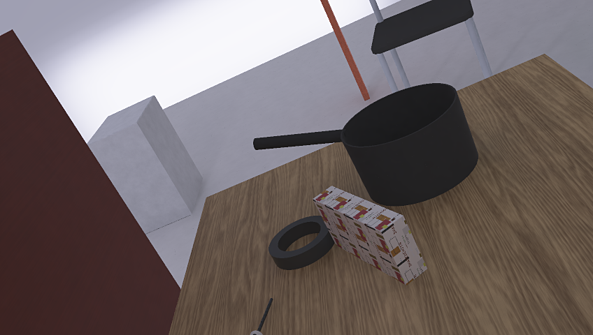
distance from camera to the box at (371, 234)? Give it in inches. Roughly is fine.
33 in.
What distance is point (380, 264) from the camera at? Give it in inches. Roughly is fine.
35 in.
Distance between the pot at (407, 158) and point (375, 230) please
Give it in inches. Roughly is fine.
7 in.
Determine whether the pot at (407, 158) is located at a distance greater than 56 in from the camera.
No.
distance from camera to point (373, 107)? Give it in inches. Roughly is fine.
45 in.
